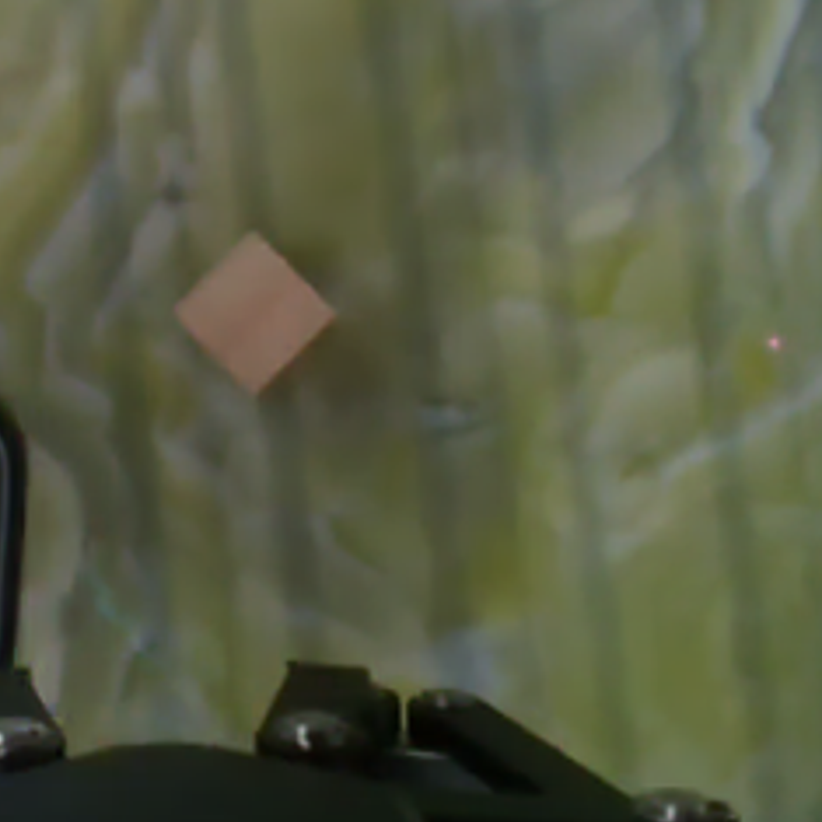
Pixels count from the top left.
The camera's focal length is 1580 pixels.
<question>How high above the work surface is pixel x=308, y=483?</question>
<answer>0.0 cm</answer>
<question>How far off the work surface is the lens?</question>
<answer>42.3 cm</answer>
